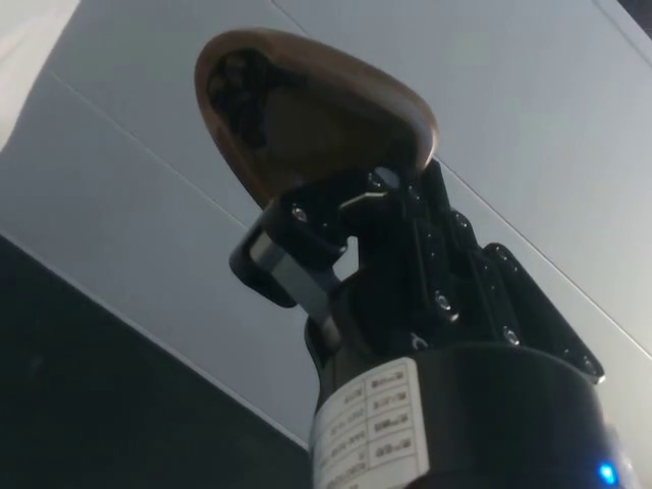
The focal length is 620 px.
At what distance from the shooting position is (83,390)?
1.315 metres

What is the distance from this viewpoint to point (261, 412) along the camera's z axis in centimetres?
155.9

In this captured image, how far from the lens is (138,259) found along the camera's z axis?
4.460ft

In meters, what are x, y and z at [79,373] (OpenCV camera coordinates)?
(-0.527, 0.249, 1.327)

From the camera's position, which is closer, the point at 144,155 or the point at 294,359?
the point at 144,155

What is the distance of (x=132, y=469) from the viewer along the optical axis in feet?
4.291

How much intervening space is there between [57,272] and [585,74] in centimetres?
115.0

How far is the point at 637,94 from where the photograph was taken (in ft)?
3.602

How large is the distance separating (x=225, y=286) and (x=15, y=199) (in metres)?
0.469

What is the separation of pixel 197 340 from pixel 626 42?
1.067 meters

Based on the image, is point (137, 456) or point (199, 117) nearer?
point (199, 117)

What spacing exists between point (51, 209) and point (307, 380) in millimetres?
686

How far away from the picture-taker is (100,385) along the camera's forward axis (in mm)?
1342

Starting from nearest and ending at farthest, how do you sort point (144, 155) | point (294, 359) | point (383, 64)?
point (383, 64)
point (144, 155)
point (294, 359)

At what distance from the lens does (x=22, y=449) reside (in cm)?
118.9

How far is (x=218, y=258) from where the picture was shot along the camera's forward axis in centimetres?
133.7

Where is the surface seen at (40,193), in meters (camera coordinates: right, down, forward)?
(-0.597, -0.131, 1.296)

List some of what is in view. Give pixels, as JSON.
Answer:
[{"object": "cup", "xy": [305, 113]}]
